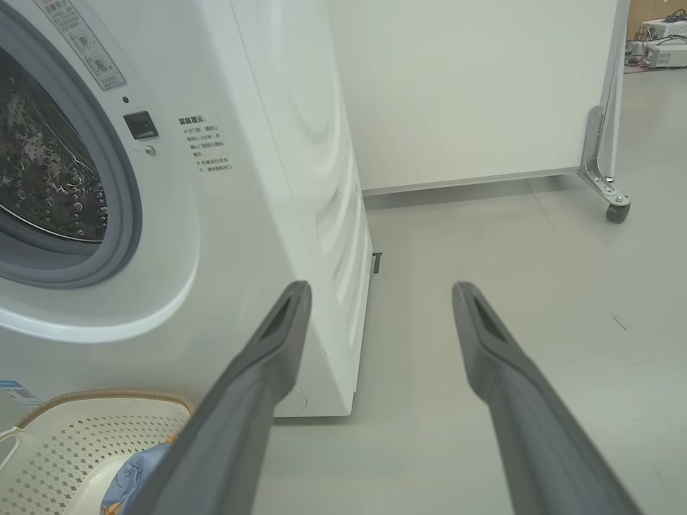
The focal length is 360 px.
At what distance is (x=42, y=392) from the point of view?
59.1 cm

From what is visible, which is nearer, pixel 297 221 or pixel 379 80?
pixel 297 221

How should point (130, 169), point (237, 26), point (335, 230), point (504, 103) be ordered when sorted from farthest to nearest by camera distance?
point (504, 103), point (335, 230), point (130, 169), point (237, 26)

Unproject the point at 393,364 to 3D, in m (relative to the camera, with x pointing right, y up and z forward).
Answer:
(0.091, -0.200, 0.646)

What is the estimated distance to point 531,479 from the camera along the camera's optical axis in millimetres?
57

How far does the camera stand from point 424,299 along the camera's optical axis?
784 millimetres

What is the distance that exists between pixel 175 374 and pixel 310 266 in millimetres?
271

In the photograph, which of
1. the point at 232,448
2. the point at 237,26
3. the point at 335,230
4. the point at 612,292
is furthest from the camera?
the point at 612,292

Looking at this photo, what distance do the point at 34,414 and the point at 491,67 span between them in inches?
44.39

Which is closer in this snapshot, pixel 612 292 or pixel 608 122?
pixel 612 292

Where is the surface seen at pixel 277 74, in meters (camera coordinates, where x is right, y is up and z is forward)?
(-0.065, 0.177, 0.369)

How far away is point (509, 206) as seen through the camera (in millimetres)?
1048

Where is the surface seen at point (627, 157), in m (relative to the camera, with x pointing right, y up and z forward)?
(0.944, 0.338, 1.154)

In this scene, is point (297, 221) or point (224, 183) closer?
point (224, 183)

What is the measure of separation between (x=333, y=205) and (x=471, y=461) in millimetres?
426

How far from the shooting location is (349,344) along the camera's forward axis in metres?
0.57

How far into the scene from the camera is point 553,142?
96.3cm

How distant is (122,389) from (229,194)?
0.36 metres

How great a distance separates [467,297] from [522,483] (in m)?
0.05

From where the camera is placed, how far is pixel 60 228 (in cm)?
49.6

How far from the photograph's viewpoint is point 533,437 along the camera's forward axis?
0.06 meters

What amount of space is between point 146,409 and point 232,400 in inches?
21.56

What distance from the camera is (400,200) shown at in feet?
4.10
